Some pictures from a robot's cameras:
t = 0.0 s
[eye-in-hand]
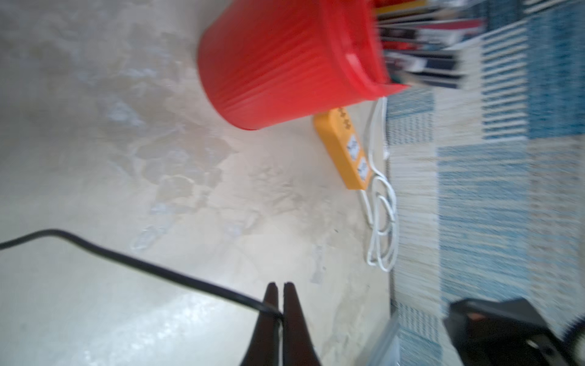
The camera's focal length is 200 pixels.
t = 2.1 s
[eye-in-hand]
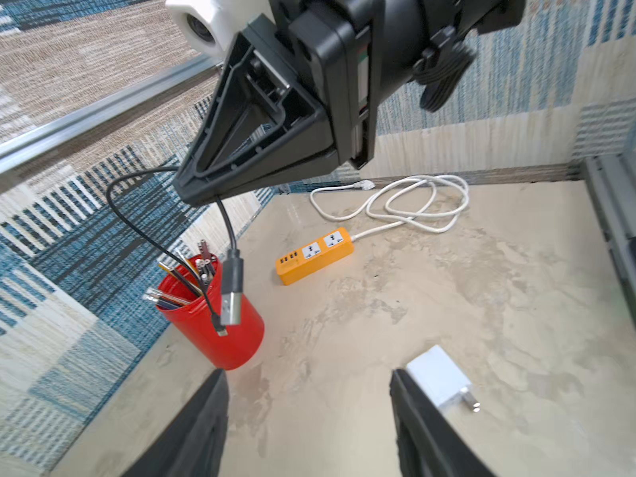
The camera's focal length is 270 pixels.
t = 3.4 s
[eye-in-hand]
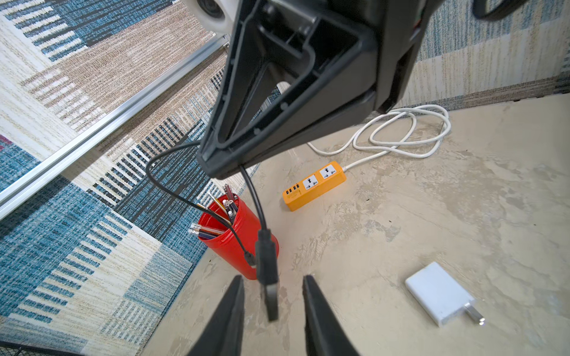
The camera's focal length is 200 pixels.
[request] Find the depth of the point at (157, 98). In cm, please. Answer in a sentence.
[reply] Looking through the camera, the point at (157, 98) is about 52.5 cm away.
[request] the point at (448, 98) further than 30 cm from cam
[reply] Yes.
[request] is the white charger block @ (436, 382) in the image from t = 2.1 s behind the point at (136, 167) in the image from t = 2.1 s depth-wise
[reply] No.
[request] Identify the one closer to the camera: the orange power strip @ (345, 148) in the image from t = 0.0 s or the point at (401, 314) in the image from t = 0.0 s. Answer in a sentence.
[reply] In the depth comparison of the orange power strip @ (345, 148) in the image from t = 0.0 s and the point at (401, 314) in the image from t = 0.0 s, the closer one is the orange power strip @ (345, 148) in the image from t = 0.0 s.
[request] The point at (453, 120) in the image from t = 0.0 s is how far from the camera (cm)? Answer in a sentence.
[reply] Looking through the camera, the point at (453, 120) in the image from t = 0.0 s is about 49.0 cm away.
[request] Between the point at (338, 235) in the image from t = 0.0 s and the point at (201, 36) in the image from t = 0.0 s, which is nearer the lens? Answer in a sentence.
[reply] Comparing the point at (201, 36) in the image from t = 0.0 s with the point at (338, 235) in the image from t = 0.0 s, the nearer to the camera is the point at (201, 36) in the image from t = 0.0 s.
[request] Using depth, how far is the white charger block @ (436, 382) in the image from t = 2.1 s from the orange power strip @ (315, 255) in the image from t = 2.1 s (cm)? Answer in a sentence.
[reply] The actual distance between the white charger block @ (436, 382) in the image from t = 2.1 s and the orange power strip @ (315, 255) in the image from t = 2.1 s is close to 28.4 cm.
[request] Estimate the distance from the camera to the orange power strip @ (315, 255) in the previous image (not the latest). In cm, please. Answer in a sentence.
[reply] The depth of the orange power strip @ (315, 255) in the previous image (not the latest) is 52.3 cm.
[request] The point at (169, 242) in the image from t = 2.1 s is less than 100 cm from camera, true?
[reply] Yes.
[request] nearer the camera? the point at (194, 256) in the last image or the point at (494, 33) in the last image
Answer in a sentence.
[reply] Of the point at (194, 256) in the last image and the point at (494, 33) in the last image, the camera is closer to the point at (494, 33) in the last image.
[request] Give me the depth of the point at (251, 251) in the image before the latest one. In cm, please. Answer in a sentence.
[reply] Measured from the camera, the point at (251, 251) in the image before the latest one is 66.6 cm away.
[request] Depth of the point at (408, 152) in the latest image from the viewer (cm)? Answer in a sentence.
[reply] Seen from the camera, the point at (408, 152) in the latest image lies at a depth of 44.7 cm.
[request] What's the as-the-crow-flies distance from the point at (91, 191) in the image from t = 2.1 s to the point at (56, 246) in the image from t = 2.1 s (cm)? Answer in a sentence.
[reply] The direct distance between the point at (91, 191) in the image from t = 2.1 s and the point at (56, 246) in the image from t = 2.1 s works out to 10.3 cm.
